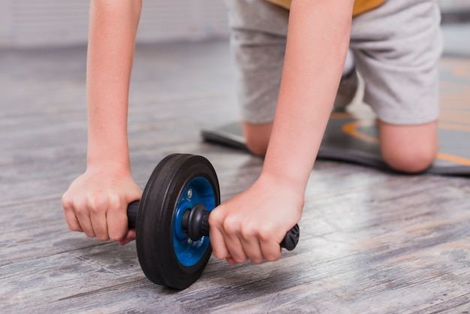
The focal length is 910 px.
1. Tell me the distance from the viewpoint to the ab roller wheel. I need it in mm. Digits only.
1028
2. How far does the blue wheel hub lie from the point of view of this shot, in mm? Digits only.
1040
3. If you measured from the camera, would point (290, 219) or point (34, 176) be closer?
point (290, 219)
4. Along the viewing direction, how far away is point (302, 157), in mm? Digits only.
1063
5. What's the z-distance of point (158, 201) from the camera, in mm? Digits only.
991
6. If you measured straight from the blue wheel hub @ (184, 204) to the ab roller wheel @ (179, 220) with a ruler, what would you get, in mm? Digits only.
22
